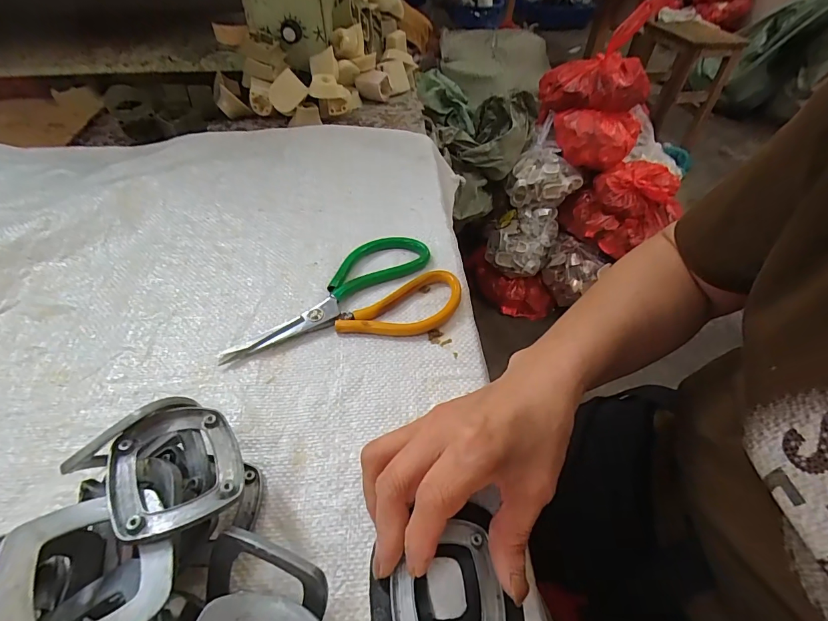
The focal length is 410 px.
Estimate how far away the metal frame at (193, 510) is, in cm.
20.0
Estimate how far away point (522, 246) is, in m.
1.129
